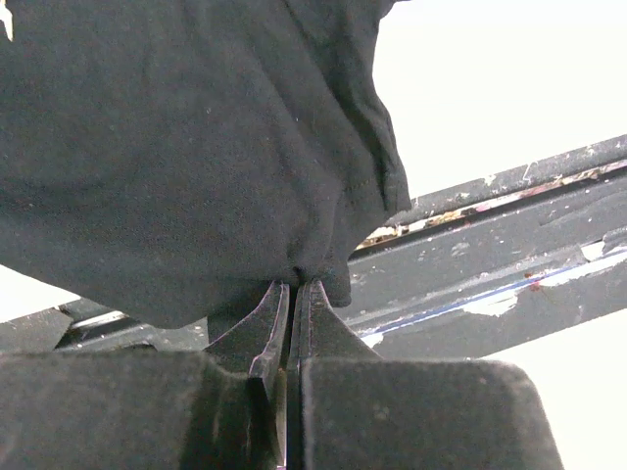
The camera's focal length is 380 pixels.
Operator: Under 8 cm from the camera, the point at column 196, row 196? (Y/N)
Robot: N.
Operator: Is the point at column 305, row 321 or the point at column 50, row 334 the nearer one?
Robot: The point at column 305, row 321.
Operator: What is the depth value of the point at column 25, row 239 in centimetres?
Robot: 15.8 cm.
Operator: Can you tell me whether the point at column 159, row 268 or the point at column 270, row 411 is closer to the camera?
Robot: The point at column 270, row 411.
Operator: Measure the straight-line distance from the point at column 305, row 321 to the point at column 196, row 196. [centimetres]
Robot: 9.5 cm.
Operator: Guess how far the point at column 1, row 317 is from the lens. [centimetres]
Robot: 19.0 cm.
